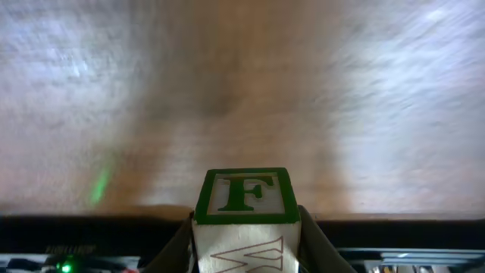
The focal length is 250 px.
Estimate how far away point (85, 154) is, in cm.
13.8
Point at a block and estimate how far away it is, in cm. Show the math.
Location: (246, 224)
Endpoints: (192, 220), (299, 220)
Span in pixels = 299 − 192 = 107 px
Actual span ≈ 3.0 cm
Distance = focal length × actual span ÷ span in pixels = 250 × 3.0 ÷ 107 = 7.0 cm
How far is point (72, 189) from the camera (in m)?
0.175
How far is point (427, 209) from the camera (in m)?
0.180
